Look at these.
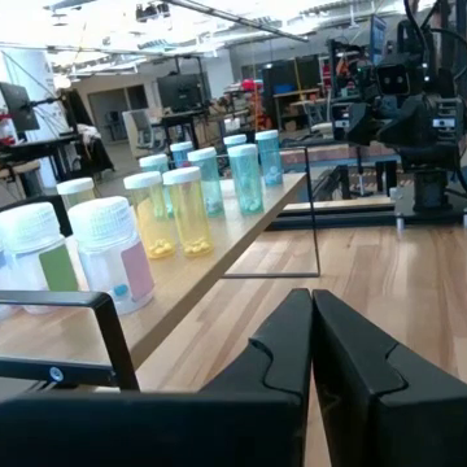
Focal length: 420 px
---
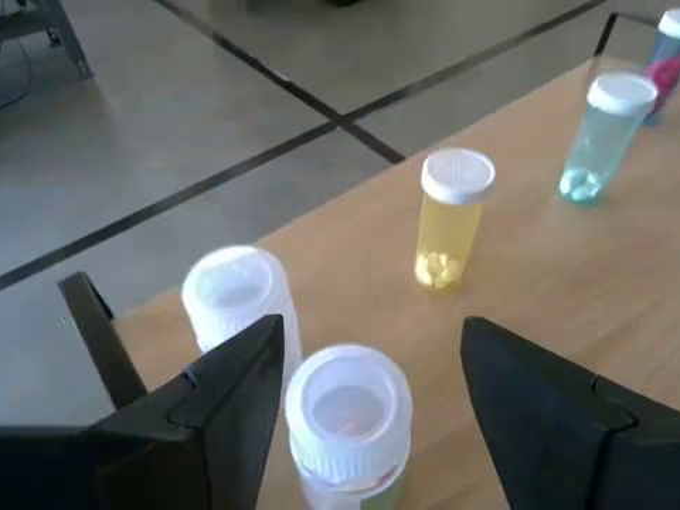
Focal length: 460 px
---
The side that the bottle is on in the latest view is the right.
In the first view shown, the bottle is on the left.
